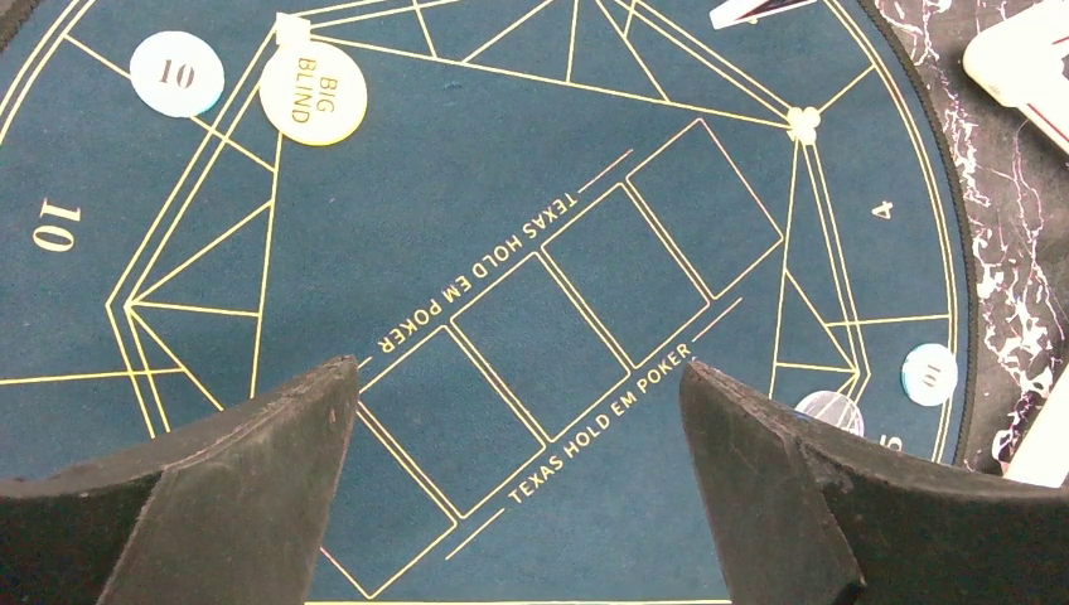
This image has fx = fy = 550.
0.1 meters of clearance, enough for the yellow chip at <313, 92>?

Yes

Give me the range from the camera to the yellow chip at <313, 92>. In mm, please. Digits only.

271

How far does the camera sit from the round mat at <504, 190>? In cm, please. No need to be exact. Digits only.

29

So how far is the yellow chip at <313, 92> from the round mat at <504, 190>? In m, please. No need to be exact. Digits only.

0.11

